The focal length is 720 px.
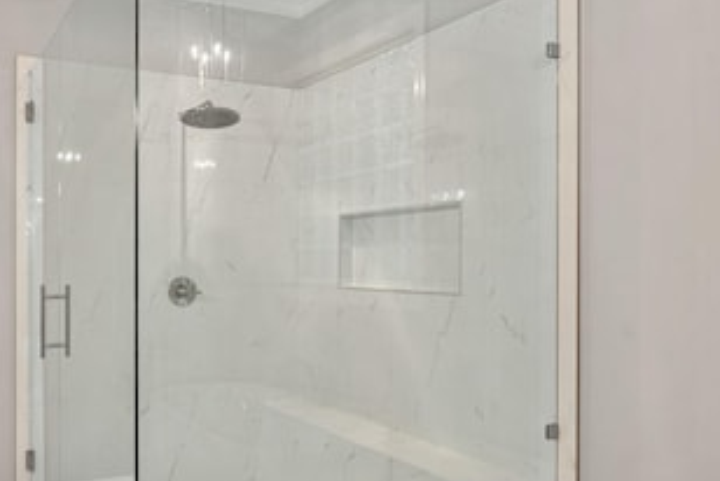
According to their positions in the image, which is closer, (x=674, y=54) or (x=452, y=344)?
(x=674, y=54)

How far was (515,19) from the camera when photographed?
99.4 inches

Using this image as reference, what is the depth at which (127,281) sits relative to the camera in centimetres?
198

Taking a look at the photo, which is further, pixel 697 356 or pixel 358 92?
pixel 358 92

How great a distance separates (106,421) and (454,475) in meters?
1.13

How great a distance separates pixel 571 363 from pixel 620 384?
17 centimetres

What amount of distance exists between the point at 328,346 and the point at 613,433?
98 cm

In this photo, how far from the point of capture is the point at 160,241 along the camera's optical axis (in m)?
2.01

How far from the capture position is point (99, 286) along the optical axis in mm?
2142

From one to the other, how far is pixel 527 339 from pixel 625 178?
59 centimetres

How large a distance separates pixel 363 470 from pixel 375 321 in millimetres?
541

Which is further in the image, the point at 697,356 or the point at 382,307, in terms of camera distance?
the point at 382,307

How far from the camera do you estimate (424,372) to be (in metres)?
2.63

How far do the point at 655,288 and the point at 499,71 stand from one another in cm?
87

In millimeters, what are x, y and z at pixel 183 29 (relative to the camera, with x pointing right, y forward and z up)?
(-535, 2139, 632)

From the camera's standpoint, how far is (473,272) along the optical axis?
2.55 metres

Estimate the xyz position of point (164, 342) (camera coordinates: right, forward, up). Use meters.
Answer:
(-0.58, 2.06, -0.30)

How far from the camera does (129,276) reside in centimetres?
196

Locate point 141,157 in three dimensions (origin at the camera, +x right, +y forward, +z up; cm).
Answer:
(-61, 195, 23)

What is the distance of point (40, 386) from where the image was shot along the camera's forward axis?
278cm

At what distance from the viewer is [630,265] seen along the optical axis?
7.36 ft
